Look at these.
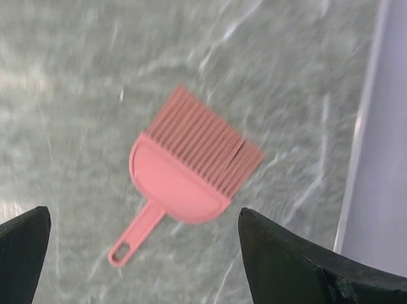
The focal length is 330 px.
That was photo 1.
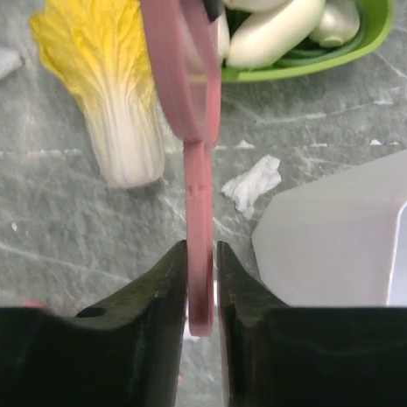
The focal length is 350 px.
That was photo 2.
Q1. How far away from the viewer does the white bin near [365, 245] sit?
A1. The distance from the camera to the white bin near [365, 245] is 20 cm.

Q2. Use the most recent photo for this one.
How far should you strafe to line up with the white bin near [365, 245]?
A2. Laterally, the white bin near [365, 245] lies away from the gripper tips by 9 cm to the right.

